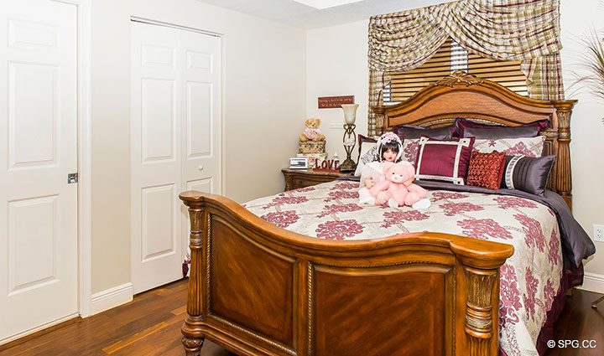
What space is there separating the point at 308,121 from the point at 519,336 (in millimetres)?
3425

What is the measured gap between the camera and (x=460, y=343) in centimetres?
144

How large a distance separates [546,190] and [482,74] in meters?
1.16

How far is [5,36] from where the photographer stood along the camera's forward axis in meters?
2.47

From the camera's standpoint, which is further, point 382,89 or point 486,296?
point 382,89

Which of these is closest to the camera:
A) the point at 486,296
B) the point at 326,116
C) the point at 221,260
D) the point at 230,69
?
the point at 486,296

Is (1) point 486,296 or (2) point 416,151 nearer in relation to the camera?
(1) point 486,296

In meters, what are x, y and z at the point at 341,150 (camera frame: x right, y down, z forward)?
(0.42, -0.29, 4.61)

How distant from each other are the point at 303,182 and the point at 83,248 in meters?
2.07

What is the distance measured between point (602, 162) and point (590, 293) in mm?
969

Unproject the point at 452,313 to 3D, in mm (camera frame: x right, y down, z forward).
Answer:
(508, 459, 1468)

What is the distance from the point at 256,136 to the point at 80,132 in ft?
5.52

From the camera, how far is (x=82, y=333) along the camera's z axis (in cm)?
263

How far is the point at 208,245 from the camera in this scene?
2.29 meters

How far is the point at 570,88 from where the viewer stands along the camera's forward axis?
3254 mm

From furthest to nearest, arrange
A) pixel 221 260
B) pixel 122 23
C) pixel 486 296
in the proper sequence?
pixel 122 23 > pixel 221 260 > pixel 486 296

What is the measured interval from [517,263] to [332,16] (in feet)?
10.3

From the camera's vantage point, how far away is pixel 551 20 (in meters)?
3.23

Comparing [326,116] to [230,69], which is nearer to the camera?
[230,69]

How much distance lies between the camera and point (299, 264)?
6.07ft

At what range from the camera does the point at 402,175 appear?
246 cm

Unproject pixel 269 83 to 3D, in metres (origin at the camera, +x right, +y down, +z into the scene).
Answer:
(-0.32, -0.94, 4.29)

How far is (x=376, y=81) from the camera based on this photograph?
4195mm
